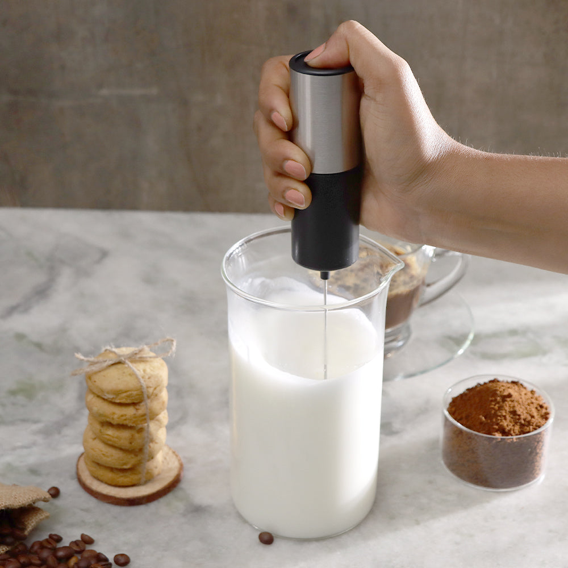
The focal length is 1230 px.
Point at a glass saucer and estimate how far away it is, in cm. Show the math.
Position in the image: (433, 338)
Endpoints: (384, 380), (467, 304)
Size in the image = √((467 - 384)² + (380 - 304)²) = 113 px
Actual size ≈ 6.6 cm
Depth = focal length × actual size / size in the image = 1230 × 6.6 / 113 = 71.8 cm
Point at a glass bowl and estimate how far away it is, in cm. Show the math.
Position in the image: (492, 449)
Endpoints: (442, 424), (544, 468)
Size in the image = √((544 - 442)² + (468 - 424)²) = 111 px
Actual size ≈ 5.5 cm
Depth = focal length × actual size / size in the image = 1230 × 5.5 / 111 = 60.9 cm
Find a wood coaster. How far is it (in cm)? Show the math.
Position in the image: (133, 491)
Endpoints: (84, 489), (181, 477)
Size in the image = √((181 - 84)² + (489 - 477)²) = 98 px
Actual size ≈ 4.8 cm
Depth = focal length × actual size / size in the image = 1230 × 4.8 / 98 = 60.2 cm
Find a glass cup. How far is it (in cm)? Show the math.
Position in the image: (303, 387)
Endpoints: (287, 228), (305, 537)
Size in the image = √((305 - 287)² + (537 - 228)²) = 310 px
Actual size ≈ 14.1 cm
Depth = focal length × actual size / size in the image = 1230 × 14.1 / 310 = 55.9 cm
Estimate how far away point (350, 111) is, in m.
0.508
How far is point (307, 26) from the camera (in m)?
0.811
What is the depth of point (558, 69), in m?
0.820
